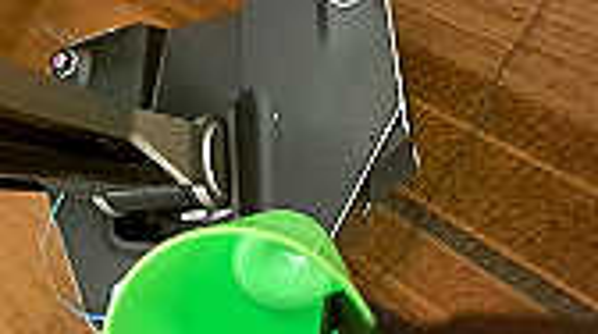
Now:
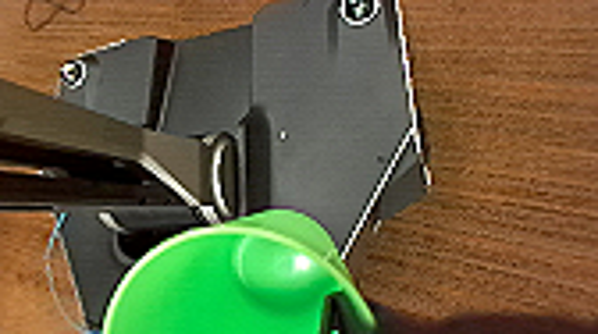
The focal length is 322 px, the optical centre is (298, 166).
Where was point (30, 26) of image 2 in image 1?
out of view
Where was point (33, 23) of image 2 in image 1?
out of view
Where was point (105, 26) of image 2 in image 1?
out of view
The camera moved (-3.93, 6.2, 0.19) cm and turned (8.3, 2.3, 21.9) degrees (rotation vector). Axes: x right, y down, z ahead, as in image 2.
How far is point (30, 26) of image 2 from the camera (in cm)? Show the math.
In image 1: out of view, so can't triangulate
Depth by eye ≈ 111.8 cm
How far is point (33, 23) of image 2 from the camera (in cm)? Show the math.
In image 1: out of view, so can't triangulate
Depth by eye ≈ 111.5 cm
